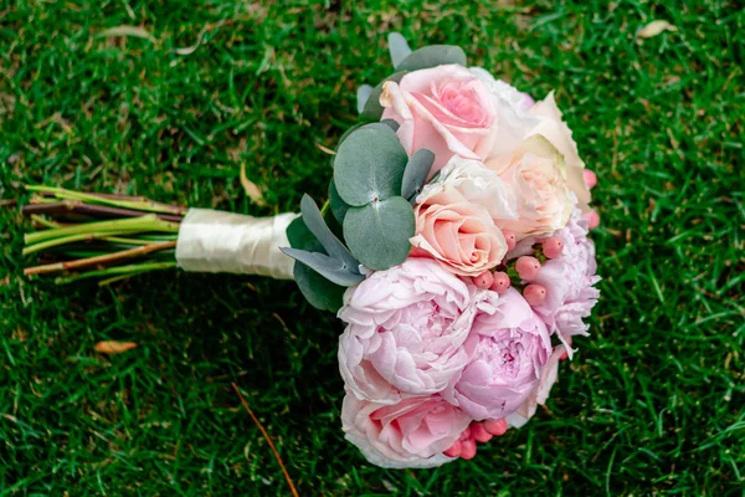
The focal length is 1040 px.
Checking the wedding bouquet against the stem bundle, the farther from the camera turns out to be the stem bundle.
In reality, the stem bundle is 6.5 cm wide.
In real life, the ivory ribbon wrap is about 7.7 cm long.
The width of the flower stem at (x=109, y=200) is 0.5 cm.
